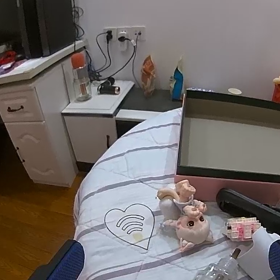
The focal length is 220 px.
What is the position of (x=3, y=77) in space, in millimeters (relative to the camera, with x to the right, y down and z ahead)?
(-645, -314, 883)

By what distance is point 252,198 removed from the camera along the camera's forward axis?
27.1cm

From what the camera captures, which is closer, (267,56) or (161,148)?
(161,148)

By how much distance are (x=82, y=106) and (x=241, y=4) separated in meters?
0.997

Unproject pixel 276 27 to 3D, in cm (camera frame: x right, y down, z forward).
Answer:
(69.9, -65.4, 94.4)

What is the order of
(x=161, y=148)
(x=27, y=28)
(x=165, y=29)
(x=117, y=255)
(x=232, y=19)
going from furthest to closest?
1. (x=165, y=29)
2. (x=232, y=19)
3. (x=27, y=28)
4. (x=161, y=148)
5. (x=117, y=255)

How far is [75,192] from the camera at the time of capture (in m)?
1.259

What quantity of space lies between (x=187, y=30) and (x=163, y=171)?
103.6cm

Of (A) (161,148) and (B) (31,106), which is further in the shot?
(B) (31,106)

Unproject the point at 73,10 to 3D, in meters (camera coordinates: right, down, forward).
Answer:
(-0.430, -0.804, 1.174)

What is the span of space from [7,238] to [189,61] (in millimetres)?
1437

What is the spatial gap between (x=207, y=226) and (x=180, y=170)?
0.078m

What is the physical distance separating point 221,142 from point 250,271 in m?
0.246

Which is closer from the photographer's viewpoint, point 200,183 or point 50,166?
point 200,183

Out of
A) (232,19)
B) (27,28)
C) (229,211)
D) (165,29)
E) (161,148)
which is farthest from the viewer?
(165,29)

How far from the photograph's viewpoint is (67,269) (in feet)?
0.283

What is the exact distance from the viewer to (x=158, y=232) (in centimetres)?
25.7

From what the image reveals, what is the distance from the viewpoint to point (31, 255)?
939mm

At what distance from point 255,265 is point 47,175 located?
1268 millimetres

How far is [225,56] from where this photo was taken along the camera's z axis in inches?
44.79

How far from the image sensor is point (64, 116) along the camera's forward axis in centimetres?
114.8

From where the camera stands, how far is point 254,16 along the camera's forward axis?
0.953 m

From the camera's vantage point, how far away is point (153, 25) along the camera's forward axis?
114.3 centimetres
